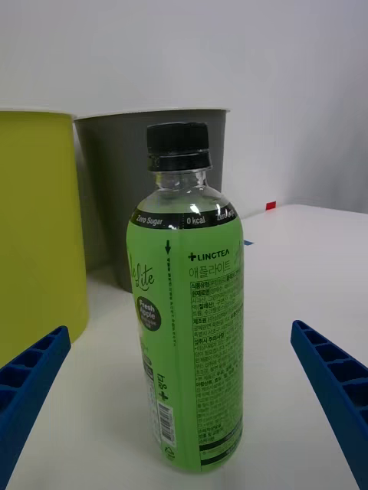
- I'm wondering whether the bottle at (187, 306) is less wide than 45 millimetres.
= No.
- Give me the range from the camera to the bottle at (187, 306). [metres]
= 0.144
